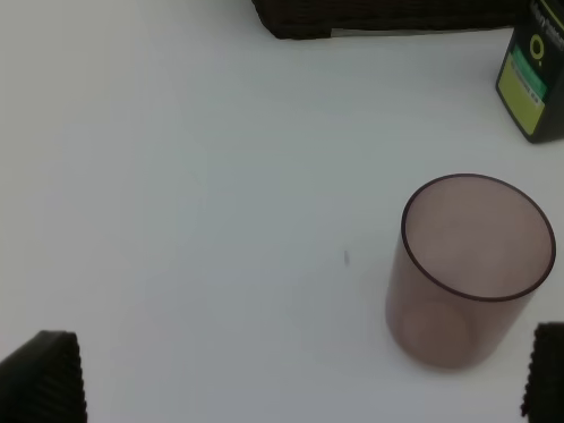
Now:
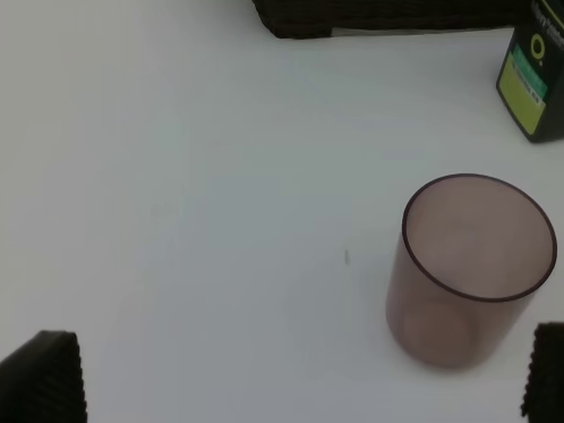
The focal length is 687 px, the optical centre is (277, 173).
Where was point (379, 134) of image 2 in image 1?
[379, 134]
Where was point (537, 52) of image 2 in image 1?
[536, 53]
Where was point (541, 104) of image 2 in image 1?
[541, 105]
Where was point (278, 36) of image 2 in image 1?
[277, 37]
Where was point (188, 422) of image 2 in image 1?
[188, 422]
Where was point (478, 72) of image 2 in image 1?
[478, 72]
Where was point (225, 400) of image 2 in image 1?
[225, 400]
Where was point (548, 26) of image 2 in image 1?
[547, 27]
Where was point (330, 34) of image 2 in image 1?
[329, 35]
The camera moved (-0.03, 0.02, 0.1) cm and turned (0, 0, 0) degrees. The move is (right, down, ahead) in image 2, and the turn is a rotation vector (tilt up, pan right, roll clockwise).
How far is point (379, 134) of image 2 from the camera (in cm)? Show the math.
Same point in image 1: (379, 134)
Lens distortion: small
With the camera's turn undone = (379, 134) rotated by (0, 0, 0) degrees = (379, 134)
Disparity in x = 379 - 379 = 0 px, too small to triangulate
Depth: about 47.6 cm
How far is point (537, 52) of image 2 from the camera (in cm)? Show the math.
Same point in image 1: (536, 53)
Lens distortion: small
With the camera's turn undone = (536, 53) rotated by (0, 0, 0) degrees = (536, 53)
Disparity in x = 536 - 537 = -1 px, too small to triangulate
Depth: about 43.1 cm
